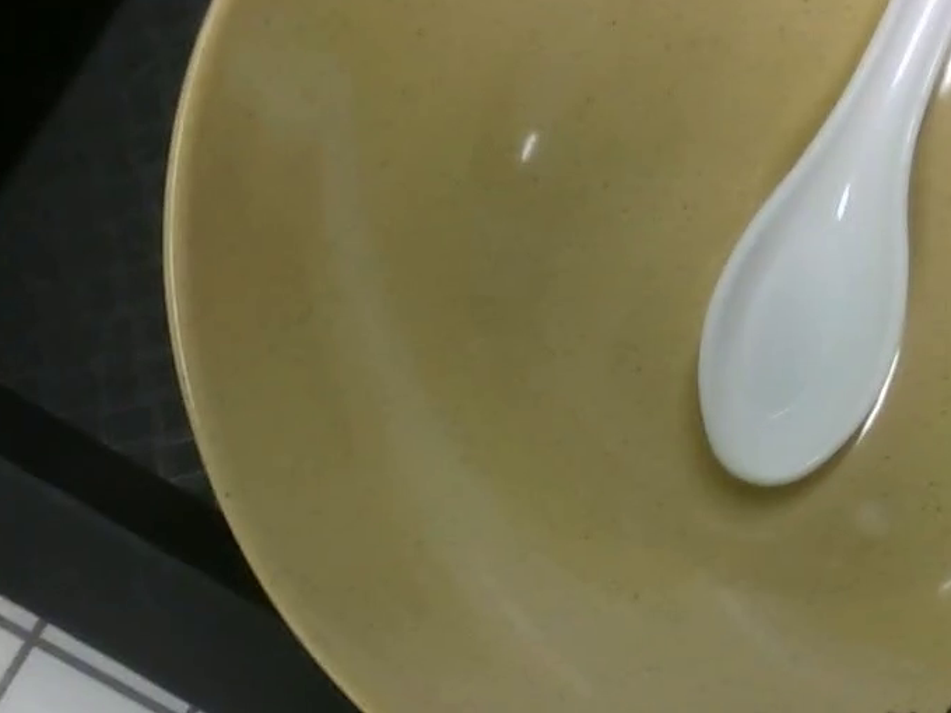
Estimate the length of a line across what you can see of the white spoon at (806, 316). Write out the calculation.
True size ≈ 9.0 cm
Edges: (772, 485), (858, 62)
Size in the image = √((858 − 772)² + (485 − 62)²) = 432 px
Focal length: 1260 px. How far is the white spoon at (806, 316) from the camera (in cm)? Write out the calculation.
Depth = focal length × true size ÷ size in the image = 1260 × 9.0 ÷ 432 = 26.2 cm
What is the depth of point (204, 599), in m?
0.262
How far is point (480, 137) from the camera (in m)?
0.257
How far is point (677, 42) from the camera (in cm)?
26.2
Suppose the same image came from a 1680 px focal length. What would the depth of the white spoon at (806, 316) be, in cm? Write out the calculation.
Depth = focal length × true size ÷ size in the image = 1680 × 9.0 ÷ 432 = 35.0 cm
